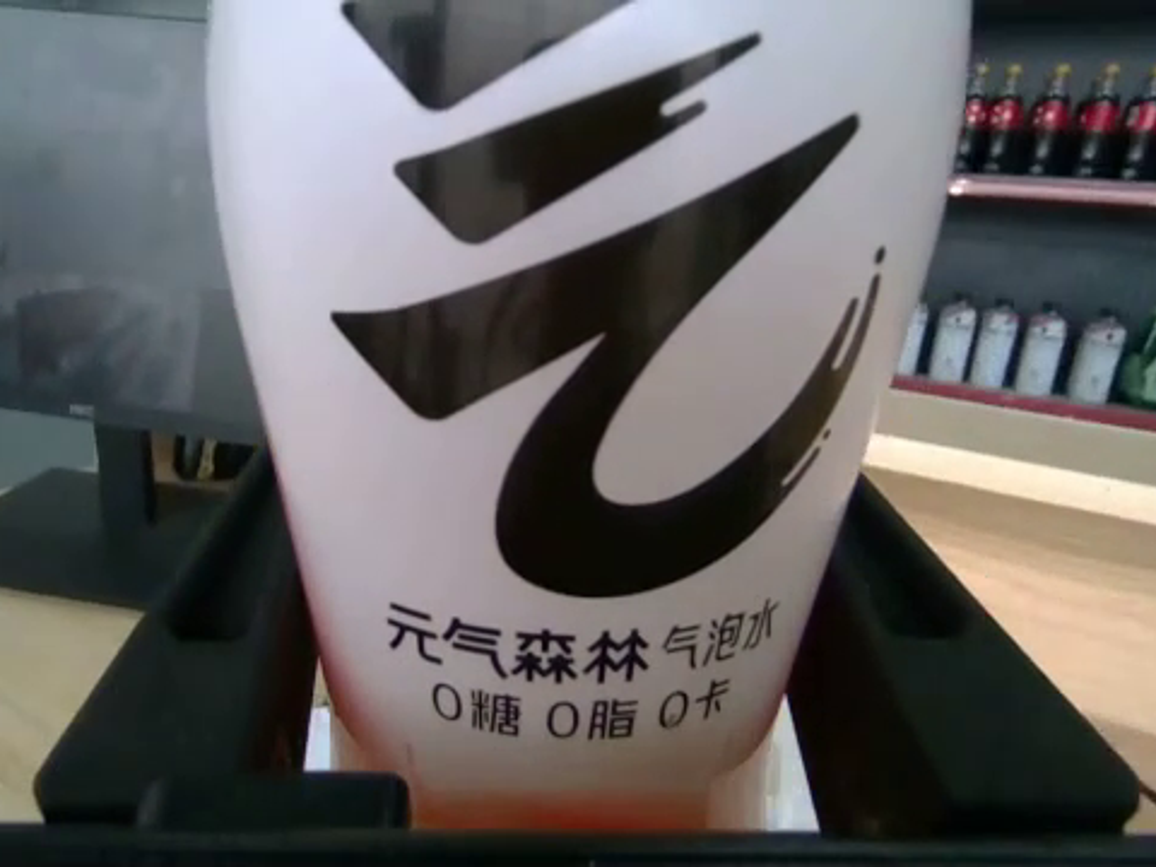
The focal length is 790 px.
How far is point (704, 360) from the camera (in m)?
0.060
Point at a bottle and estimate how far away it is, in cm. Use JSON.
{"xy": [1101, 340], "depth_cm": 151.9}
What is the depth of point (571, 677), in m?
0.073
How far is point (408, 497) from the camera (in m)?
0.067
